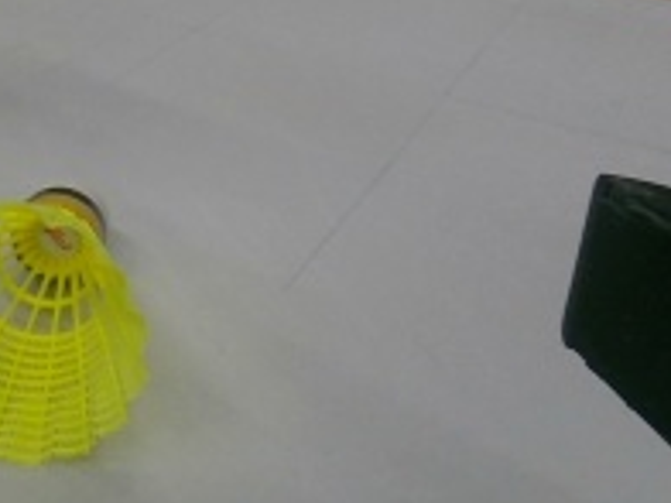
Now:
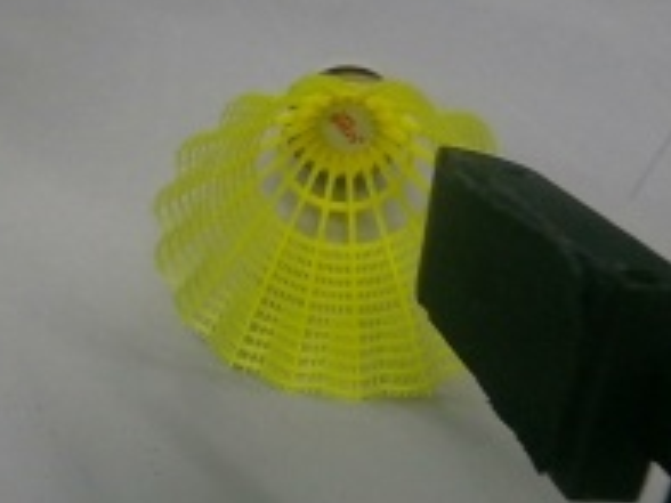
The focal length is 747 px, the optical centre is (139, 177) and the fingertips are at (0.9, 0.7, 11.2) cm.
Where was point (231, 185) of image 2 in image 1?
out of view
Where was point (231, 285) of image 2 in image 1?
out of view
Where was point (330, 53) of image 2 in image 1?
[76, 171]
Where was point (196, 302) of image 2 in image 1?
out of view
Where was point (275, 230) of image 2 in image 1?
out of view
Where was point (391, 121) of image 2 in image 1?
[86, 233]
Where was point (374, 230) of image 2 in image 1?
[71, 323]
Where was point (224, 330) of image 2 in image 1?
out of view
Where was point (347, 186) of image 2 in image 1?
[58, 286]
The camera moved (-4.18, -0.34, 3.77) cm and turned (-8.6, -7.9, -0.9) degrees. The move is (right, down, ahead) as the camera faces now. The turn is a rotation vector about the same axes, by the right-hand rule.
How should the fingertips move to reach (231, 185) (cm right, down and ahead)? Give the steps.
In image 1: out of view, so can't triangulate
Depth ≈ 15.4 cm
Right of the camera = (x − centre x) × depth / focal length = (231 − 139) × 15.4 / 747 = 1.9 cm
Down from the camera = (y − centre y) × depth / focal length = (185 − 177) × 15.4 / 747 = 0.2 cm
From the fingertips = (right, down, depth) − fingertips = (1.9, 0.2, 15.4) − (0.9, 0.7, 11.2) = (1.0, -0.5, 4.2) cm
Is that point where the fingertips would close? no
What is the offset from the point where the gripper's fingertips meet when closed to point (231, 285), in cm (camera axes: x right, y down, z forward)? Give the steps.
In image 1: out of view, so can't triangulate
Depth ≈ 15.2 cm
Right of the camera = (x − centre x) × depth / focal length = (231 − 139) × 15.2 / 747 = 1.9 cm
Down from the camera = (y − centre y) × depth / focal length = (285 − 177) × 15.2 / 747 = 2.2 cm
From the fingertips = (right, down, depth) − fingertips = (1.9, 2.2, 15.2) − (0.9, 0.7, 11.2) = (1.0, 1.5, 4.0) cm
Is that point where the fingertips would close? no
